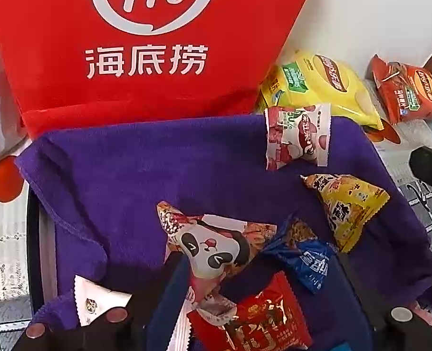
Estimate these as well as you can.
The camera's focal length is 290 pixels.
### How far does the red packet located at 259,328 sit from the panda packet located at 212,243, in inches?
2.2in

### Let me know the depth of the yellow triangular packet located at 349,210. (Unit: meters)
0.228m

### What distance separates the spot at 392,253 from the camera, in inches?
9.8in

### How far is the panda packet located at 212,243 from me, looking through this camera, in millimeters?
167mm

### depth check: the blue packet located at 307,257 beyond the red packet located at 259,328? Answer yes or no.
yes

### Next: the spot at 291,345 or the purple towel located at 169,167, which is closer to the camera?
the spot at 291,345

